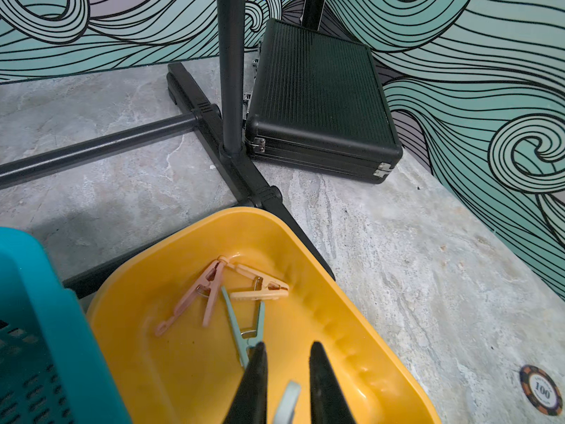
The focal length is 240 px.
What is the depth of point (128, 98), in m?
0.367
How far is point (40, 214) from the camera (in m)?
0.253
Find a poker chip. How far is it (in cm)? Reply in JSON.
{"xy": [539, 387], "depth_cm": 24.6}
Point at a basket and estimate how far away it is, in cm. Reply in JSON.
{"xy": [30, 367], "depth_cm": 18.3}
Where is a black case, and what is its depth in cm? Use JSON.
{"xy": [320, 124], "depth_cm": 30.7}
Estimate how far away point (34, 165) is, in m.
0.254
